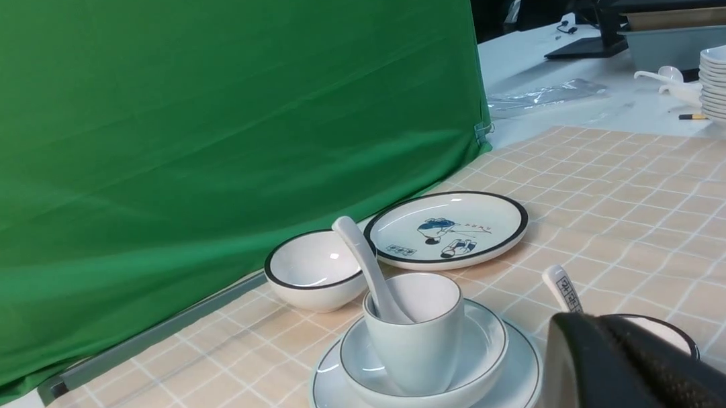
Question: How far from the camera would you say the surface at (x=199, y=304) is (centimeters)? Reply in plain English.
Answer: About 67.6 cm from the camera.

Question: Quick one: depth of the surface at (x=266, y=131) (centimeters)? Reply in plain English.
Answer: It's roughly 71.6 cm from the lens.

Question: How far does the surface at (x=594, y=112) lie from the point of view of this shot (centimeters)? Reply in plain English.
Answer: Looks like 107.8 cm.

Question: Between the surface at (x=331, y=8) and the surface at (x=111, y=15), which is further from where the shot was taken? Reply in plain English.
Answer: I'd go with the surface at (x=331, y=8).

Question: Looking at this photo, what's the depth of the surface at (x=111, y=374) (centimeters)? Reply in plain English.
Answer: It's 57.9 cm away.

